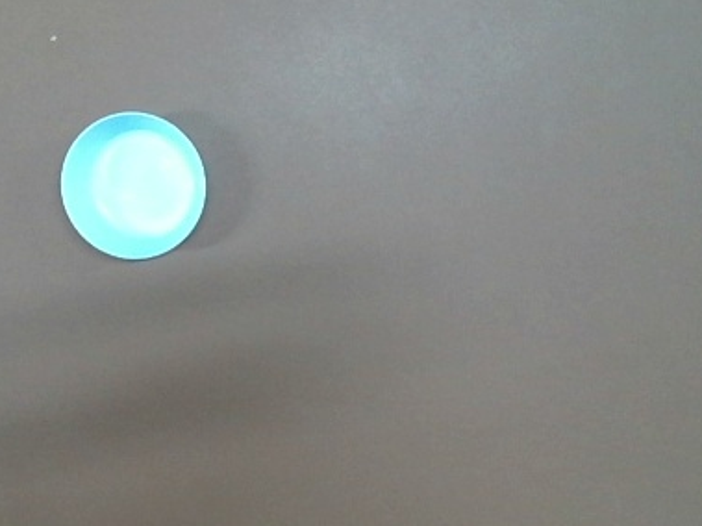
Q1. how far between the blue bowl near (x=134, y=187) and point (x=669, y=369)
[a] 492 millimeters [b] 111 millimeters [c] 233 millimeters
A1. [a]

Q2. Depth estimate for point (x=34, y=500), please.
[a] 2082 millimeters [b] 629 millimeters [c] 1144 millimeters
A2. [b]

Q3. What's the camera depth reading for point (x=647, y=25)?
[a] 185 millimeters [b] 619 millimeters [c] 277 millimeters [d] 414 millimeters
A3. [b]

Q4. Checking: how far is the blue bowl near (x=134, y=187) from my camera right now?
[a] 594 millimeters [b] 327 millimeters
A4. [a]

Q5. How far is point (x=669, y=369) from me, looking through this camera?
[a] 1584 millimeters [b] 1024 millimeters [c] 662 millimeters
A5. [c]

